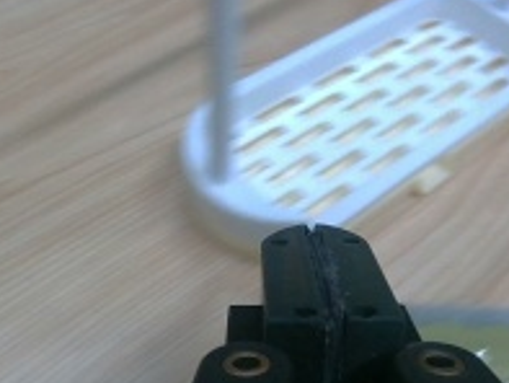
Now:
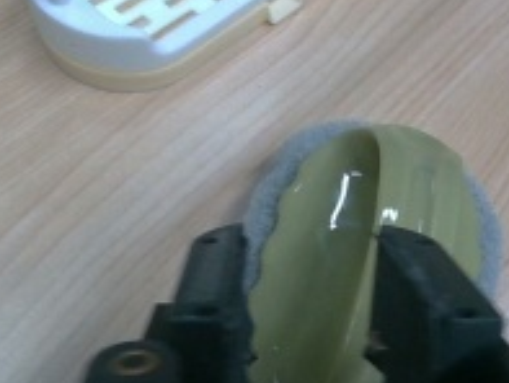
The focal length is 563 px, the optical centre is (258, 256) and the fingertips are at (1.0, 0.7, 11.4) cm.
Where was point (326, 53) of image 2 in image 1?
[480, 226]
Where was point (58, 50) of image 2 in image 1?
[210, 223]
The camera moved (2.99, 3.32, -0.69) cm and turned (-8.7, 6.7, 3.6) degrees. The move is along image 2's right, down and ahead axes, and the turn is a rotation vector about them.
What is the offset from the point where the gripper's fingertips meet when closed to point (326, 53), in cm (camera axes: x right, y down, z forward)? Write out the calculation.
Match in image 1: (480, 226)
Lens distortion: small
With the camera's turn undone = (480, 226) rotated by (8.7, -6.7, -3.6) degrees = (406, 130)
Parallax in x = 406 - 326 = 80 px
Pixels from centre = 406 - 258 = 148 px
Depth = (focal length * move right - pixels from centre * move ahead) / parallax = (563 * 2.99 - 148 * (-0.69)) / 80 = (1683.37 - (-102.12)) / 80 = 1785.49 / 80 = 22.3 cm
Right of the camera = (x - centre x) * depth / focal length = (326 - 258) * 22.3 / 563 = 2.7 cm
Down from the camera = (y - centre y) * depth / focal length = (53 - 256) * 22.3 / 563 = -8.0 cm
From the fingertips = (right, down, depth) - fingertips = (2.7, -8.0, 22.3) - (1.0, 0.7, 11.4) = (1.7, -8.7, 10.9) cm
Between the fingers? no
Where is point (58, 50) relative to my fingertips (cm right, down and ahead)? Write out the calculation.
Match in image 1: (210, 223)
Lens distortion: small
With the camera's turn undone = (210, 223) rotated by (8.7, -6.7, -3.6) degrees = (136, 140)
Parallax in y = 140 - 50 = 90 px
Pixels from centre = 140 - 256 = -116 px
Depth = (focal length * move down - pixels from centre * move ahead) / parallax = (563 * 3.32 - (-116) * (-0.69)) / 90 = (1869.16 - 80.04) / 90 = 1789.12 / 90 = 19.9 cm
Right of the camera = (x - centre x) * depth / focal length = (58 - 258) * 19.9 / 563 = -7.1 cm
Down from the camera = (y - centre y) * depth / focal length = (50 - 256) * 19.9 / 563 = -7.3 cm
From the fingertips = (right, down, depth) - fingertips = (-7.1, -7.3, 19.9) - (1.0, 0.7, 11.4) = (-8.1, -8.0, 8.5) cm
Between the fingers? no
